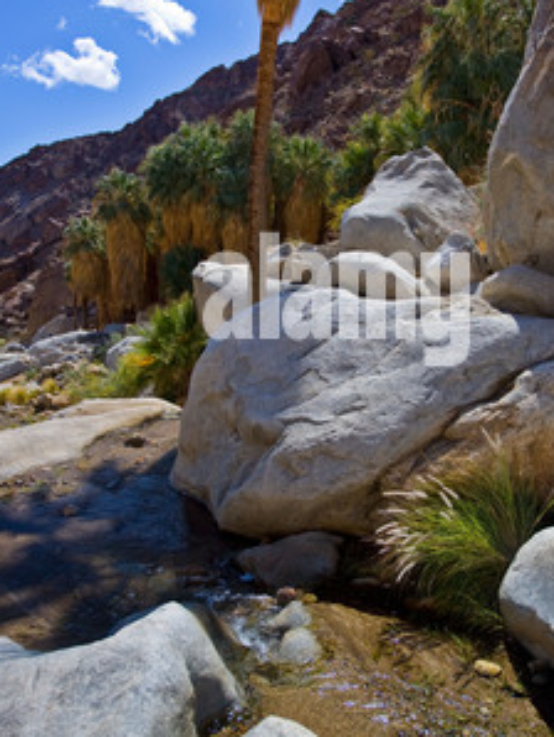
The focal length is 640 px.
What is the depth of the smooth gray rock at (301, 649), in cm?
346.5
